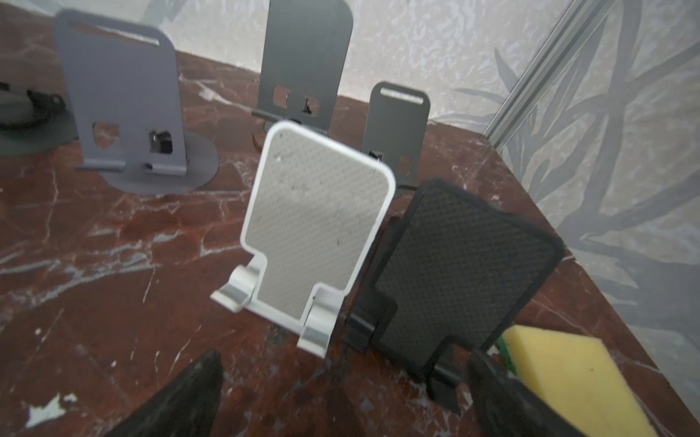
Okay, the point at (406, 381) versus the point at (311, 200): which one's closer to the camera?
Comparing how far the point at (406, 381) and the point at (311, 200) are from the camera, the nearer is the point at (311, 200).
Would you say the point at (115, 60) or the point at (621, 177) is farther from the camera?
Looking at the point at (115, 60) and the point at (621, 177), the one further back is the point at (621, 177).
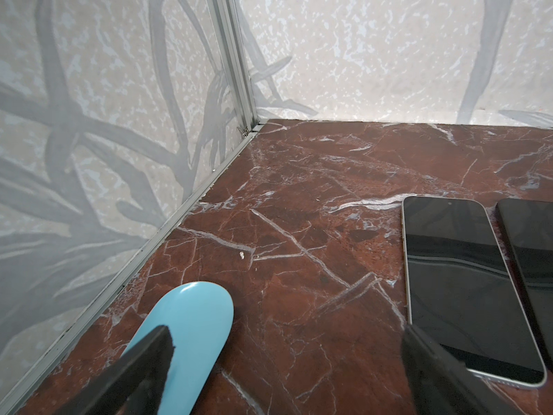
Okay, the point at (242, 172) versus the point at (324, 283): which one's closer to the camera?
Comparing how far the point at (242, 172) and the point at (324, 283) are from the camera, the nearer is the point at (324, 283).
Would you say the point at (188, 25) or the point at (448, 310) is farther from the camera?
Looking at the point at (188, 25) and the point at (448, 310), the one further back is the point at (188, 25).
